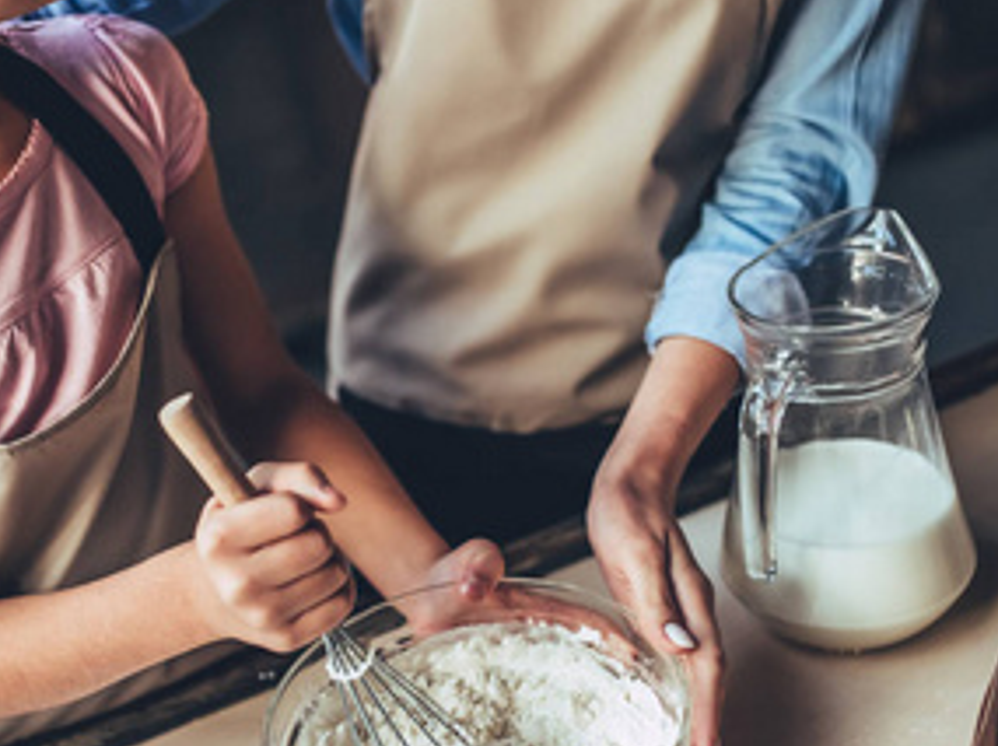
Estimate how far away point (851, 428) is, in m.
0.94
